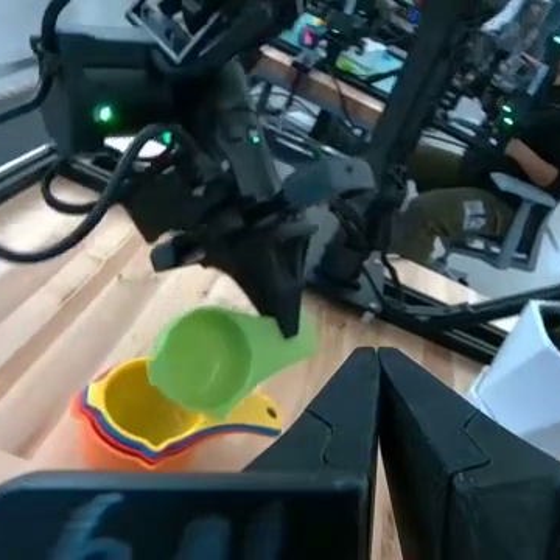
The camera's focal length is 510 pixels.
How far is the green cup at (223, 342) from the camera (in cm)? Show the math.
Real span ≈ 6.3 cm
Opposite edges: (200, 309), (255, 386)
Span in the image = √((255 - 200)² + (386 - 309)²) = 95 px
Distance from the camera = focal length × real span / span in the image = 510 × 6.3 / 95 = 33.8 cm
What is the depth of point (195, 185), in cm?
30.3
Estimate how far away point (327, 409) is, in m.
0.07
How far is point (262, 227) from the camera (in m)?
0.33
